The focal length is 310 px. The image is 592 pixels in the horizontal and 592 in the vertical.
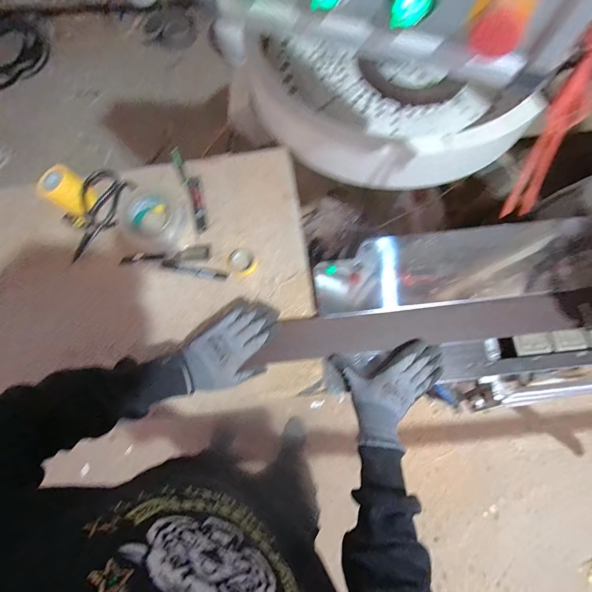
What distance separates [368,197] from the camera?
1.662m

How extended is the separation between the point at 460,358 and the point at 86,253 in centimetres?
73.2

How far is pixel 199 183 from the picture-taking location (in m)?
0.644

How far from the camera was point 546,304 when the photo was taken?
1.786ft

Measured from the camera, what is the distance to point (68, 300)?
591 mm

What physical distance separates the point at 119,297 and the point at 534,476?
1769 mm

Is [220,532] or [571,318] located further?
[571,318]

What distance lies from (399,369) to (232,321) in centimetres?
28.7

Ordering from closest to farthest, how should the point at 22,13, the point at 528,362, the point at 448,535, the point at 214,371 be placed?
the point at 214,371, the point at 528,362, the point at 448,535, the point at 22,13

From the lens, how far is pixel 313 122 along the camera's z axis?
2.189ft

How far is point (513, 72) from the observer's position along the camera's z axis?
0.954 ft

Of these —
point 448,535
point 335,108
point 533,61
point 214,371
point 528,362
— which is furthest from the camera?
point 448,535

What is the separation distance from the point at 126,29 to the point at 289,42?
165.8 cm

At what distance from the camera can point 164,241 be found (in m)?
0.587

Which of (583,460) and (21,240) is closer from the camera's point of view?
(21,240)

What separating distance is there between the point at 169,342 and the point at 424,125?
2.217 ft

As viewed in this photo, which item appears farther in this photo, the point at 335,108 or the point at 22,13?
the point at 22,13

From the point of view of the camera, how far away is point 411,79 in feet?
2.281

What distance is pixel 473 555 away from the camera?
1314mm

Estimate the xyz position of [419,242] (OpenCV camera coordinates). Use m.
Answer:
(0.230, -0.100, 0.580)

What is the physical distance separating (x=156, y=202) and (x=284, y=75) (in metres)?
0.405

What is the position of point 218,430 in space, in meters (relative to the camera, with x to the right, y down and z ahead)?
(-0.352, 0.615, 1.419)

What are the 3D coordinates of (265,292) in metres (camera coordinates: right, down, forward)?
(-0.056, -0.006, 0.582)
